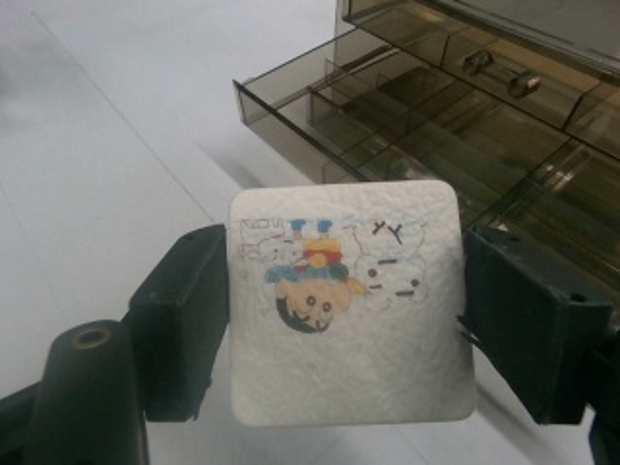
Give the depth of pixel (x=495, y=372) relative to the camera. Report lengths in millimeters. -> About 196 mm
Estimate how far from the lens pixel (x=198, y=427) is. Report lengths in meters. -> About 0.181 m
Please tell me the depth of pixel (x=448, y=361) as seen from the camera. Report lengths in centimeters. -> About 8.7 cm
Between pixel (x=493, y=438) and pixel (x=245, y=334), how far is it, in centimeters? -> About 14.4 cm
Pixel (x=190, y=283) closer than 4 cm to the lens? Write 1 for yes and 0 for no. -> 0
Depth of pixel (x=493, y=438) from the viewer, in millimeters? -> About 179 mm
